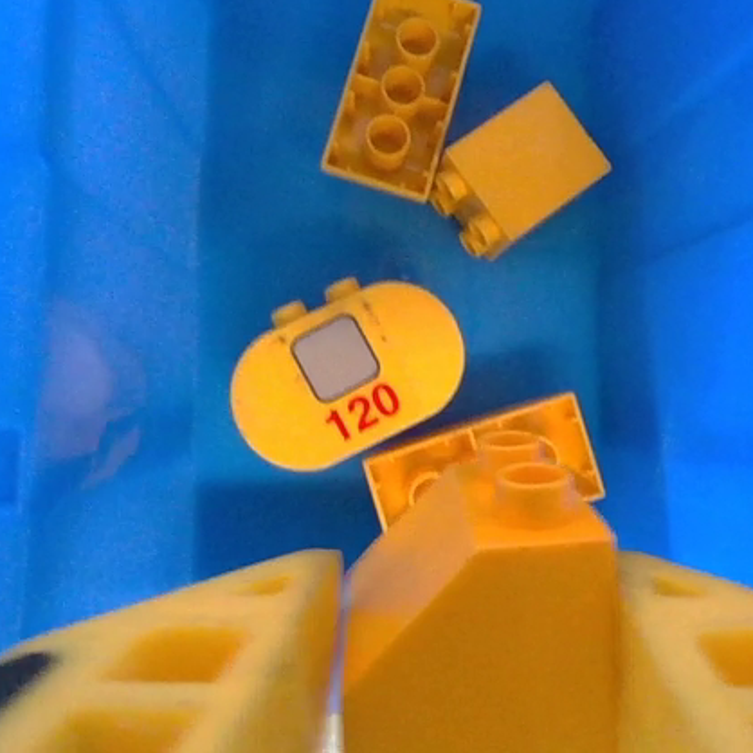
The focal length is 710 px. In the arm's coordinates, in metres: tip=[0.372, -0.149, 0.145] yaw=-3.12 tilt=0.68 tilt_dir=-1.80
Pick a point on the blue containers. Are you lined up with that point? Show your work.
Blue containers: pixel (81, 249)
Spot straight below the gripper: (467, 541)
Offset right in the image ≈ -0.062 m
Offset up in the image ≈ 0.045 m
Image right, in the arm's axes = (cos(yaw), sin(yaw)) = (cos(-3.12), sin(-3.12)) = (-1.000, -0.022)
Image up, in the arm's axes = (-sin(yaw), cos(yaw)) = (0.022, -1.000)
Move = offset right * image right + offset up * image up = -0.062 * (-1.000, -0.022) + 0.045 * (0.022, -1.000) = (0.063, -0.044) m
Target = tip + move = (0.372, -0.149) + (0.063, -0.044) = (0.435, -0.193) m
Length of the move = sqrt(0.063^2 + (-0.044)^2) = 0.077 m
Lined up (within 0.02 m)? 0.077 >= 0.02, so no
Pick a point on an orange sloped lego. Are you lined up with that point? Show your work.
Orange sloped lego: pixel (487, 620)
Spot straight below the gripper: (467, 541)
Offset right in the image ≈ -0.001 m
Offset up in the image ≈ -0.005 m
Image right, in the arm's axes = (cos(yaw), sin(yaw)) = (cos(-3.12), sin(-3.12)) = (-1.000, -0.022)
Image up, in the arm's axes = (-sin(yaw), cos(yaw)) = (0.022, -1.000)
Move = offset right * image right + offset up * image up = -0.001 * (-1.000, -0.022) + (-0.005) * (0.022, -1.000) = (0.001, 0.005) m
Target = tip + move = (0.372, -0.149) + (0.001, 0.005) = (0.373, -0.144) m
Length of the move = sqrt(0.001^2 + 0.005^2) = 0.005 m
Lined up (within 0.02 m)? 0.005 < 0.02, so yes
